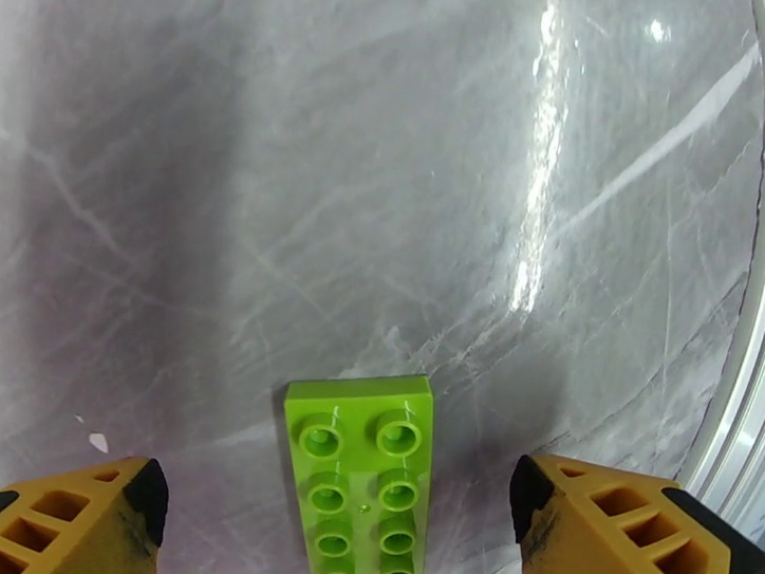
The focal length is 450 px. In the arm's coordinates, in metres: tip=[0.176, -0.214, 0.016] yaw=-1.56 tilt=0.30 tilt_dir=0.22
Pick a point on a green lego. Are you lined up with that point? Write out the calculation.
Green lego: pixel (358, 480)
Where the gripper would land: (352, 483)
Offset right in the picture ≈ 0.001 m
Offset up in the picture ≈ 0.000 m
Picture right, in the arm's axes = (cos(yaw), sin(yaw)) = (cos(-1.56), sin(-1.56)) = (0.011, -1.000)
Picture up, in the arm's axes = (-sin(yaw), cos(yaw)) = (1.000, 0.011)
Move = offset right × picture right + offset up × picture up = 0.001 × (0.011, -1.000) + 0.000 × (1.000, 0.011) = (0.000, -0.001) m
Target = tip + move = (0.176, -0.214) + (0.000, -0.001) = (0.176, -0.215) m
Distance to move = √(0.000² + (-0.001)²) = 0.001 m
Lined up (within 0.02 m)? 0.001 < 0.02, so yes
